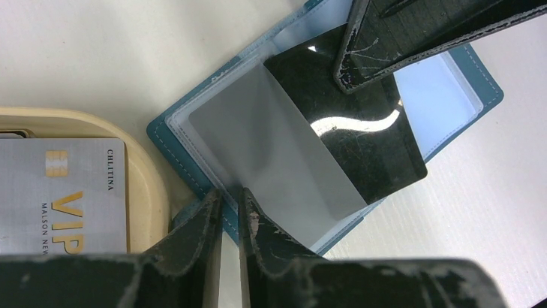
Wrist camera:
Prompt: Does a band rising from the image's bottom edge touch the pale VIP credit card at <52, 191> before it touches the glossy black card at <358, 121>?
Response: yes

Prompt: If the tan tray at <49, 122> were dragged vertically to the bottom of the photo, would the bottom-left quarter contain it?
Response: yes

Prompt: Which object has less sideways clearance from the picture's right border, the pale VIP credit card at <52, 191> or the glossy black card at <358, 121>?
Response: the glossy black card

Prompt: After spinning the image a full circle, would the glossy black card at <358, 121> lie left or right of centre?
Response: right

